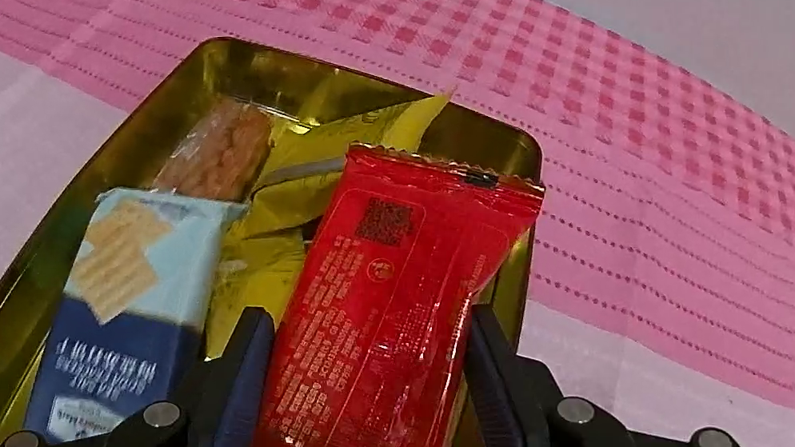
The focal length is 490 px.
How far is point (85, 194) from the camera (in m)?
0.178
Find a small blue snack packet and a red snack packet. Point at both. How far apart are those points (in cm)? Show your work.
Small blue snack packet: at (122, 340), depth ~ 14.4 cm
Red snack packet: at (411, 239), depth ~ 12.8 cm
Gap across the image ~ 10.0 cm
Depth gap = 14.4 - 12.8 = 1.6 cm
Distance = sqrt(gap across the image**2 + depth gap**2) = sqrt(10.0**2 + 1.6**2) = 10.1 cm
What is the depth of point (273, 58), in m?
0.235
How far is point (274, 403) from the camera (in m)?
0.102
